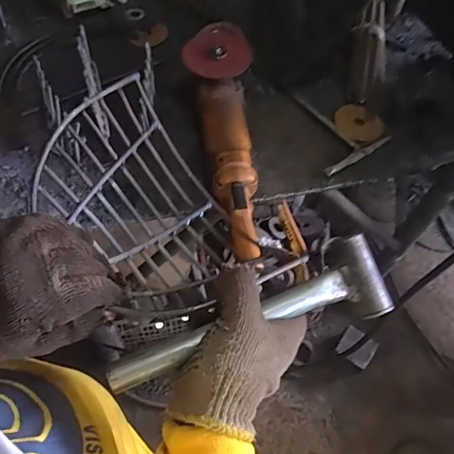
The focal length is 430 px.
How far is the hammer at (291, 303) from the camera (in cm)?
35.0
